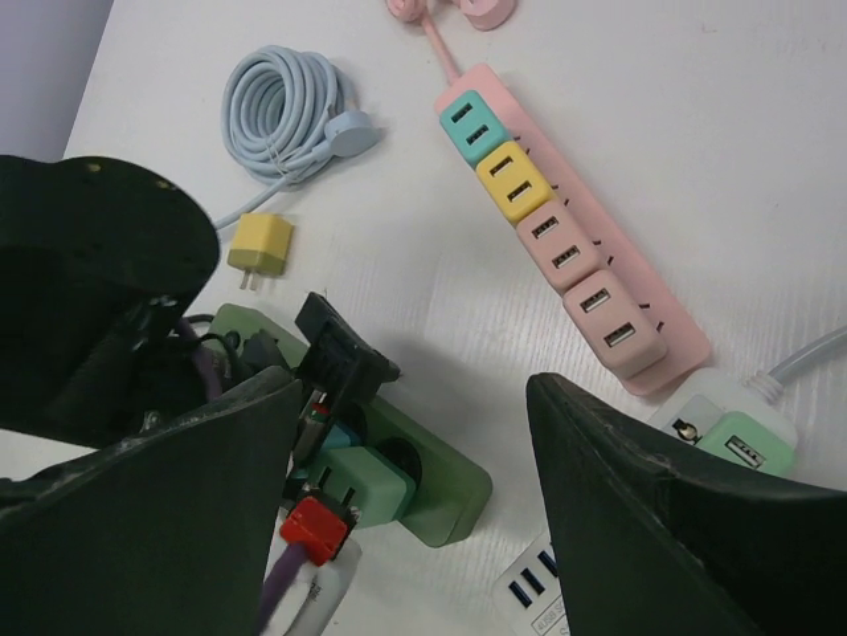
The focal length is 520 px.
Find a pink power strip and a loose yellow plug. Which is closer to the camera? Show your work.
Pink power strip: pixel (582, 239), depth ≈ 23.0 cm
Loose yellow plug: pixel (260, 247), depth ≈ 40.1 cm
Compare the depths: 23.0 < 40.1
Answer: pink power strip
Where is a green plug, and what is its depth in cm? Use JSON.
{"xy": [377, 484], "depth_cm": 25.9}
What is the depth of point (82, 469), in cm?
7.2
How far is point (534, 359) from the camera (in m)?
0.304
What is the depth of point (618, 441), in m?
0.089
